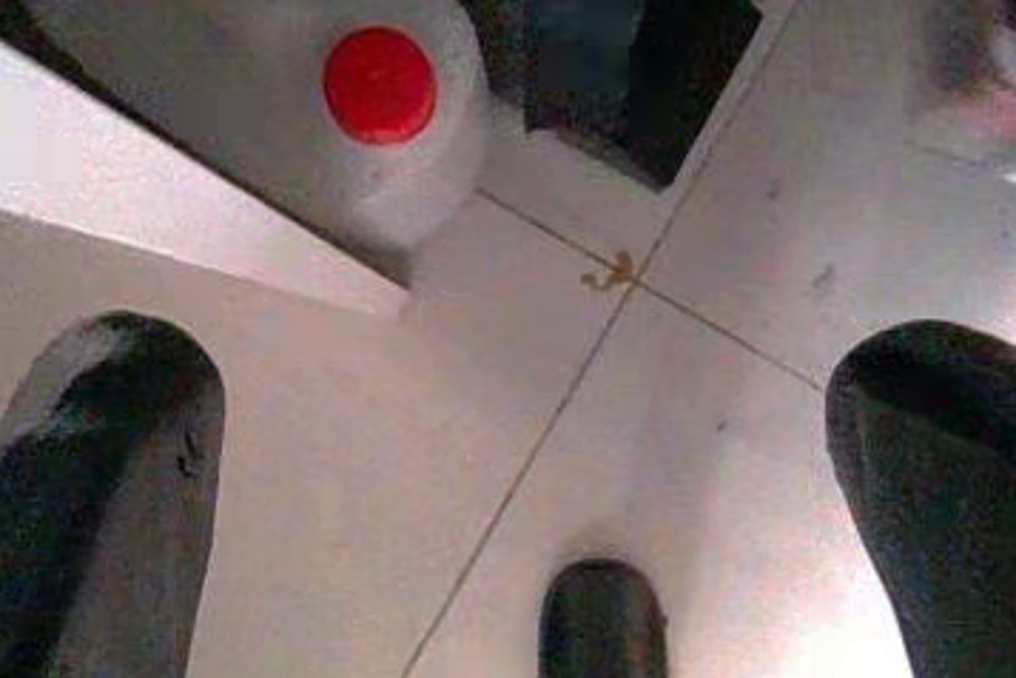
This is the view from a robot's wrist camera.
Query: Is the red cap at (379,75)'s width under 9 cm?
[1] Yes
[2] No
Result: 1
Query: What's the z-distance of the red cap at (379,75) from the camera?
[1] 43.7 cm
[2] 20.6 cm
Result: 1
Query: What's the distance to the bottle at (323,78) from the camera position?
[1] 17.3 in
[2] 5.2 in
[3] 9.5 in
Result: 1
